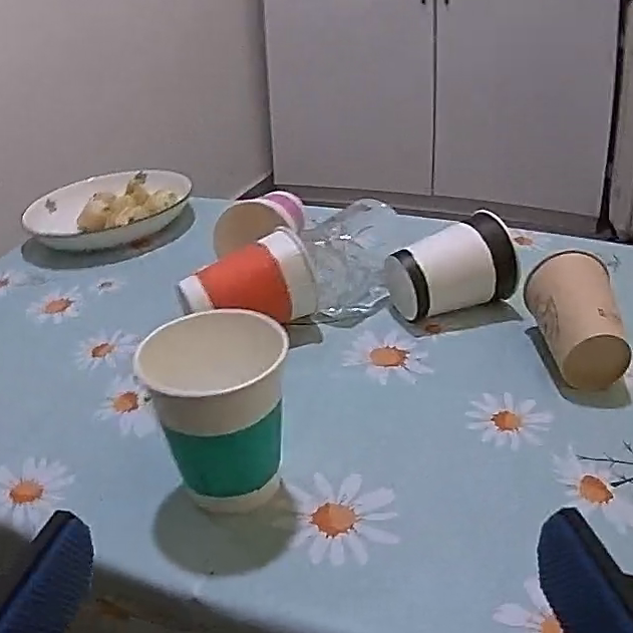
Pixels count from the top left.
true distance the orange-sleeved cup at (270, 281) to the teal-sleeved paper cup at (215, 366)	132mm.
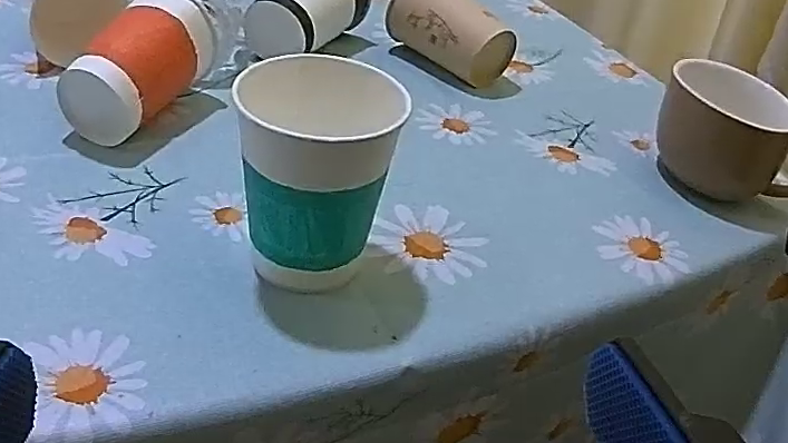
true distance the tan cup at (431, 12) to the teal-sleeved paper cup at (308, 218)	273mm.
